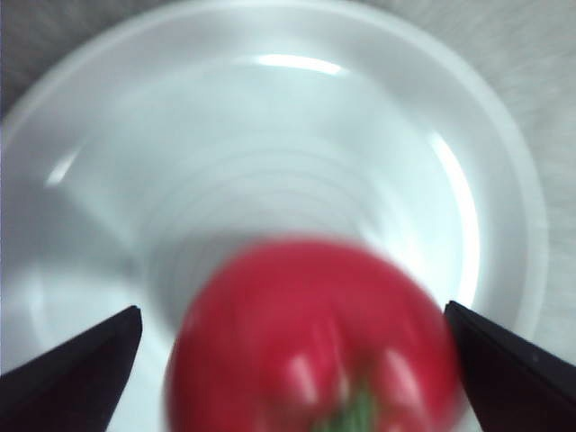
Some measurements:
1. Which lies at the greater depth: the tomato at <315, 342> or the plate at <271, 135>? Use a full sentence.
Comparing the plate at <271, 135> and the tomato at <315, 342>, the more distant object is the plate.
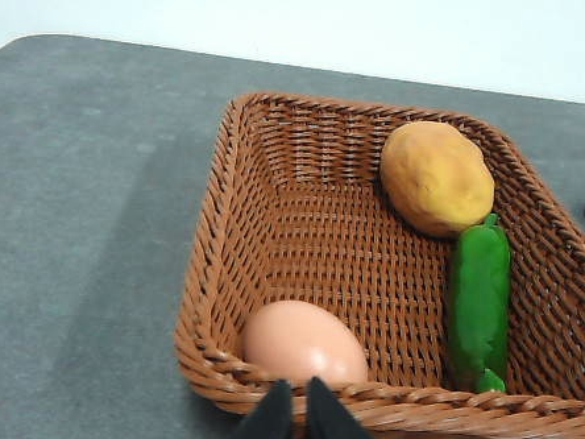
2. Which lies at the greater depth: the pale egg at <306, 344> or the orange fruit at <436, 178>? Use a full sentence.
Comparing the orange fruit at <436, 178> and the pale egg at <306, 344>, the more distant object is the orange fruit.
